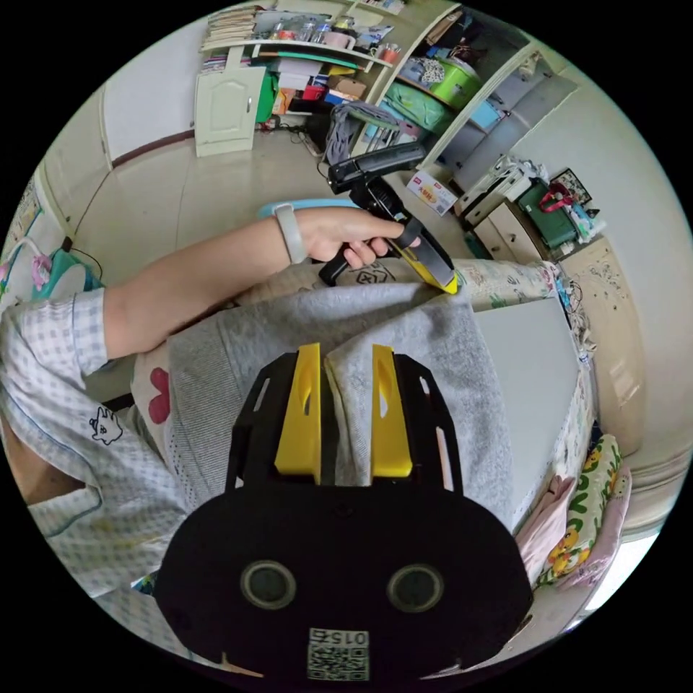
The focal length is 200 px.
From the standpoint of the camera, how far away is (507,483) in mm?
286

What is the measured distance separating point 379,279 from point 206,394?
0.984ft

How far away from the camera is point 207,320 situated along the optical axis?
0.213 meters

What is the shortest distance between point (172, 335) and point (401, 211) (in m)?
0.341

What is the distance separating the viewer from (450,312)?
32.2 centimetres

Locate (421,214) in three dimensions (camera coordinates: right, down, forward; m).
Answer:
(0.634, -1.095, 1.386)

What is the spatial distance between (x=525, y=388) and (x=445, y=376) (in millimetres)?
313

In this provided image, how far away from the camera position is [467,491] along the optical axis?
238 millimetres

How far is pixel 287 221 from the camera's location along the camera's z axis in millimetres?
200

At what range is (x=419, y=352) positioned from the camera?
275mm

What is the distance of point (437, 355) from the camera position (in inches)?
11.45

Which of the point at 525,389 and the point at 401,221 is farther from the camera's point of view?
the point at 525,389

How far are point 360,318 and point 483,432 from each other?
0.916 ft

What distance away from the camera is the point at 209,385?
19.0 cm

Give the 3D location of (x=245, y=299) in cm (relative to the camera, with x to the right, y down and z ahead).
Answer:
(-12.8, -6.4, 24.0)

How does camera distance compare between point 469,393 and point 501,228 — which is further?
point 501,228

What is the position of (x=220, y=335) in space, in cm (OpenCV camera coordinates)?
(-14.5, -1.5, 21.1)

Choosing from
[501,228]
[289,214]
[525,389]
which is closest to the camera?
[289,214]

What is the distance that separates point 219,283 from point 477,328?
0.431 m

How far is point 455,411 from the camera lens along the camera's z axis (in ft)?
0.882

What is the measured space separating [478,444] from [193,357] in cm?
42.6

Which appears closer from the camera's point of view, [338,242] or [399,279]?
[338,242]

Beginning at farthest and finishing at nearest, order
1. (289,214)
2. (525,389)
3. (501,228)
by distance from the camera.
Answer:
(501,228)
(525,389)
(289,214)
